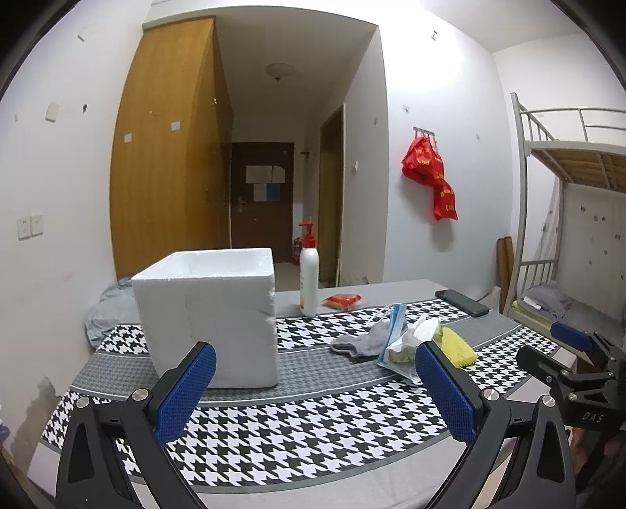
Who is nearer to the camera, the surface at (169, 210) or the surface at (477, 405)?
=> surface at (477, 405)
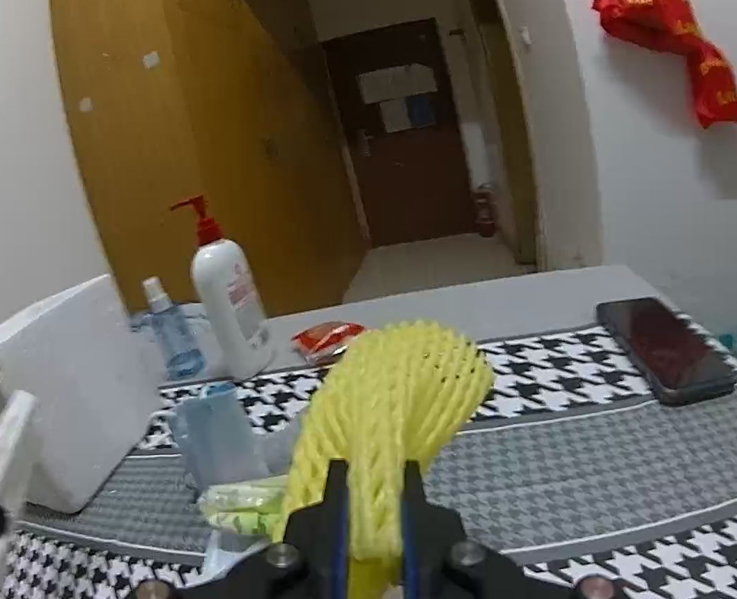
Who is nearer to the camera, the surface at (597, 179) or the surface at (334, 327)?
=> surface at (334, 327)
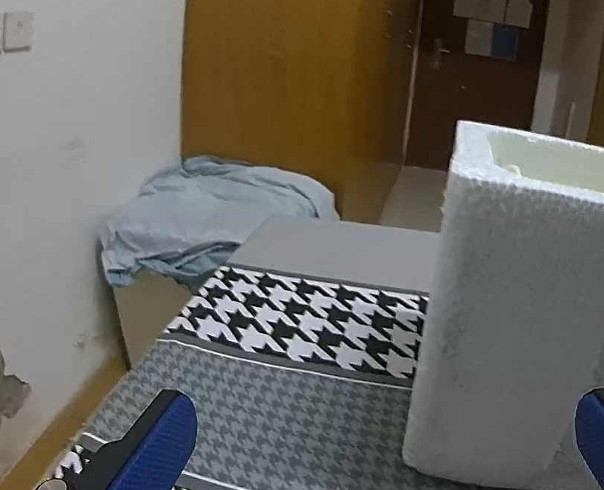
Who is nearer to the camera, the surface at (443, 148) or the surface at (387, 437)?
=> surface at (387, 437)
